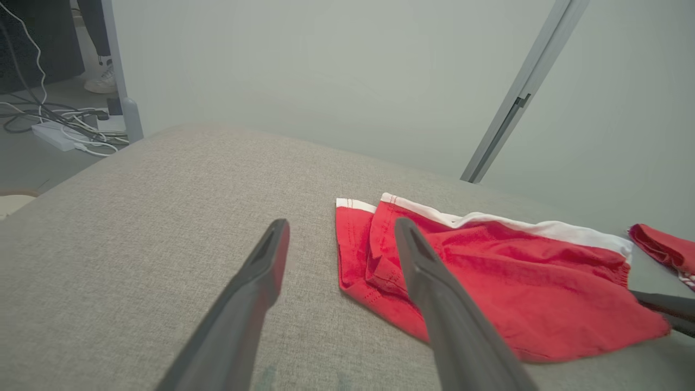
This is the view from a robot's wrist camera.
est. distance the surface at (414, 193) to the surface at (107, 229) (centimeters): 33.0
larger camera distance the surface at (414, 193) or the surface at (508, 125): surface at (508, 125)
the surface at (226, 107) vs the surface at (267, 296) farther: surface at (226, 107)
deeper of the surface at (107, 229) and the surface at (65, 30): surface at (65, 30)
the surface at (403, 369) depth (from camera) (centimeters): 17.8
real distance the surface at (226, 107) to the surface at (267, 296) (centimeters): 71.5
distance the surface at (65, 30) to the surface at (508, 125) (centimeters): 213.8
